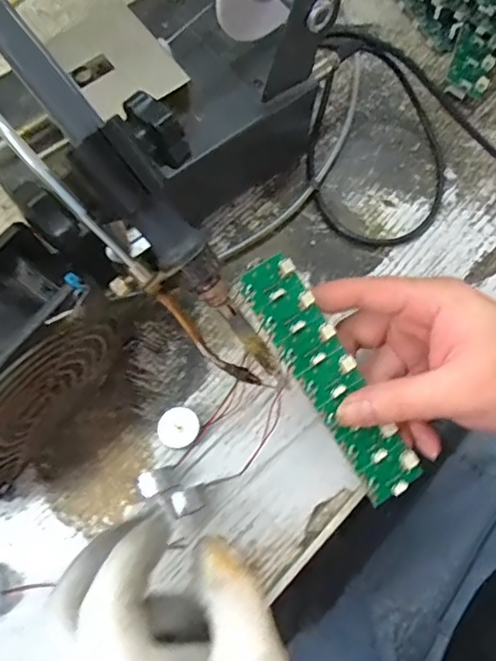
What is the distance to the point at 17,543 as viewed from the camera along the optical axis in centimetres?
29.8

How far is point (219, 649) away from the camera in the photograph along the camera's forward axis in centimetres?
20.3

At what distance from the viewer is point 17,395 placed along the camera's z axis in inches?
9.28

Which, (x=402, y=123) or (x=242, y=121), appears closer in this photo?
(x=242, y=121)

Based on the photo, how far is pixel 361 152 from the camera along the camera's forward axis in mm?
369

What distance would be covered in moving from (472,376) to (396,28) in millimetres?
293

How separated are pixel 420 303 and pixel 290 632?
274 millimetres

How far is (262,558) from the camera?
0.297 metres

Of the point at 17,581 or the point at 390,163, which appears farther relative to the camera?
the point at 390,163

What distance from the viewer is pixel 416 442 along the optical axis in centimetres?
28.1

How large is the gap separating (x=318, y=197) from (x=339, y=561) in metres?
0.276

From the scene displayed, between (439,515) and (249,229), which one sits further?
(439,515)

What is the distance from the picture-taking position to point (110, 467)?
31.0 cm

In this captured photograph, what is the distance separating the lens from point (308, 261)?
0.351 m

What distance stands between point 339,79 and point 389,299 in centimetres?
20.8

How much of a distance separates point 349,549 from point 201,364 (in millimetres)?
204

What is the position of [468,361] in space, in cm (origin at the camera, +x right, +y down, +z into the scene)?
(10.4, 1.5, 24.9)

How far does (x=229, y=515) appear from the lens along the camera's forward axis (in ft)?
0.992

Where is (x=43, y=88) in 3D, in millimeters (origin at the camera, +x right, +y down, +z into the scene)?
(-71, -84, 183)

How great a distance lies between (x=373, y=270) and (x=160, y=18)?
203 millimetres

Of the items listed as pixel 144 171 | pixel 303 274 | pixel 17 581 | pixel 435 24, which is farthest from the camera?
pixel 435 24

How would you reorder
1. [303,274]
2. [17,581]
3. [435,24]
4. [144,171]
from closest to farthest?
[144,171] < [17,581] < [303,274] < [435,24]

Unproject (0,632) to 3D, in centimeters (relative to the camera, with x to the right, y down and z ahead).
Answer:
(-13.2, 16.2, 28.2)
